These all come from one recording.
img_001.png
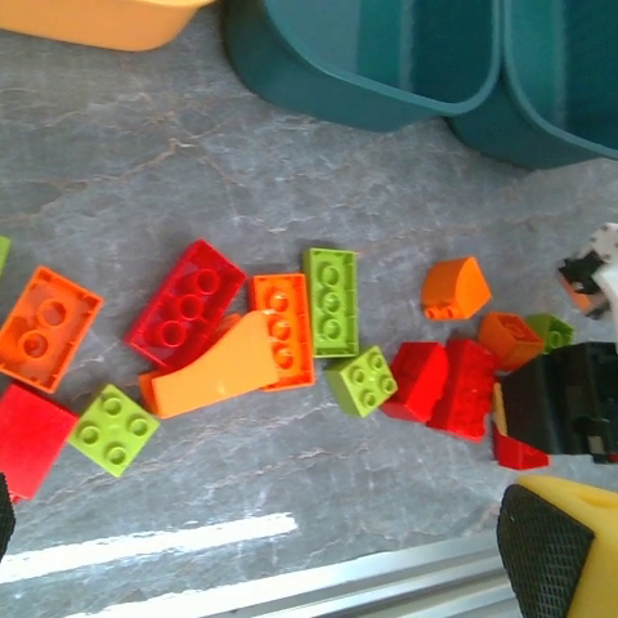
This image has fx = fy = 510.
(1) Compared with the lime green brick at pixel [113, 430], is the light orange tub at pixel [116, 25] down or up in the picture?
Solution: Up
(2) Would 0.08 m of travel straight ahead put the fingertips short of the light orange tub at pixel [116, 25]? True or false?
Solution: True
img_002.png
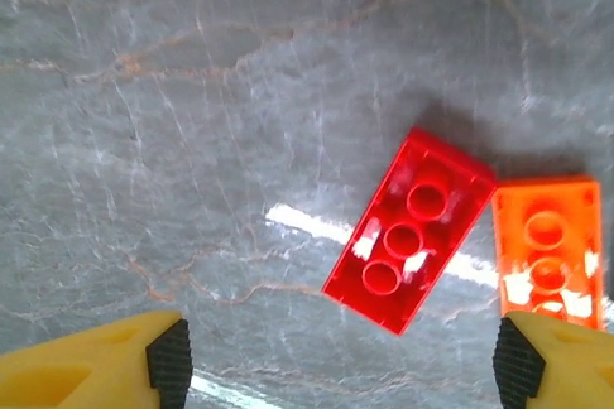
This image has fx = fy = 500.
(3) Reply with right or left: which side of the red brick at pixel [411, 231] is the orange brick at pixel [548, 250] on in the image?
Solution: Right
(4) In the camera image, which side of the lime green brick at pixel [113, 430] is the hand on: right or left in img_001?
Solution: Right
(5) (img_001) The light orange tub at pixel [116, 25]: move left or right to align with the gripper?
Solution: Right
